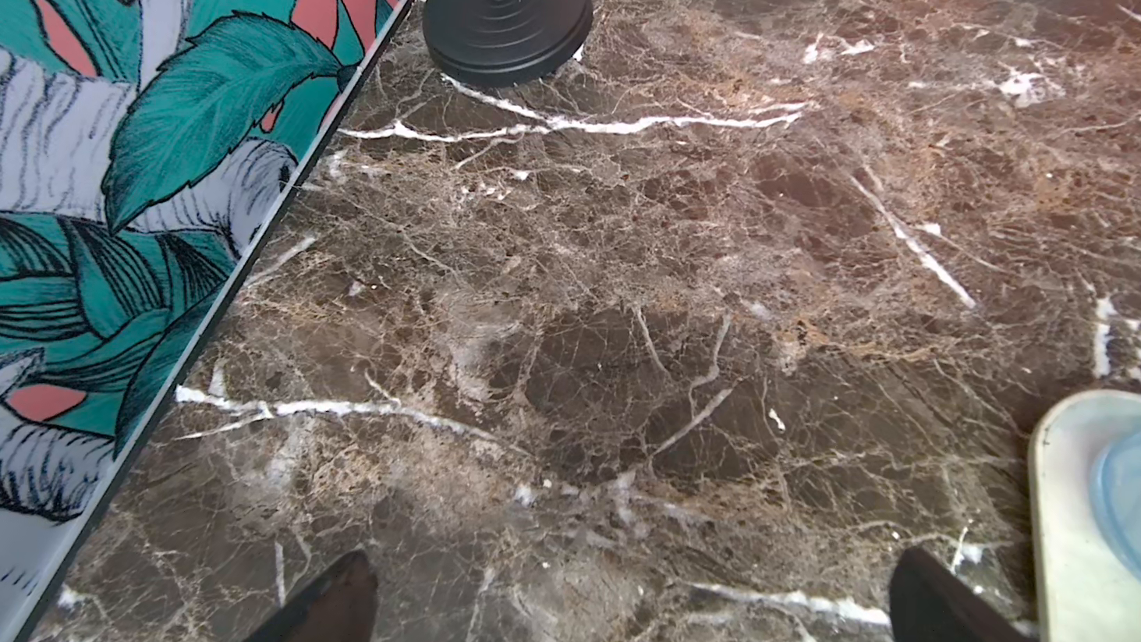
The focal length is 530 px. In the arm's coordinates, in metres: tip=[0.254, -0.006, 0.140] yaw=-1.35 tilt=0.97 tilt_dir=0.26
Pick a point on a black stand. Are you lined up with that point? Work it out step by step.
Black stand: at (504, 19)
Where the gripper would land, going straight down: (642, 586)
Offset right in the image ≈ -0.079 m
Offset up in the image ≈ 0.296 m
Image right, in the arm's axes = (cos(yaw), sin(yaw)) = (cos(-1.35), sin(-1.35)) = (0.219, -0.976)
Image up, in the arm's axes = (-sin(yaw), cos(yaw)) = (0.976, 0.219)
Move = offset right · image right + offset up · image up = -0.079 · (0.219, -0.976) + 0.296 · (0.976, 0.219) = (0.272, 0.142) m
Target = tip + move = (0.254, -0.006) + (0.272, 0.142) = (0.526, 0.136) m
Distance to move = √(0.272² + 0.142²) = 0.307 m
Lined up (within 0.02 m)? 0.307 ≥ 0.02, so no
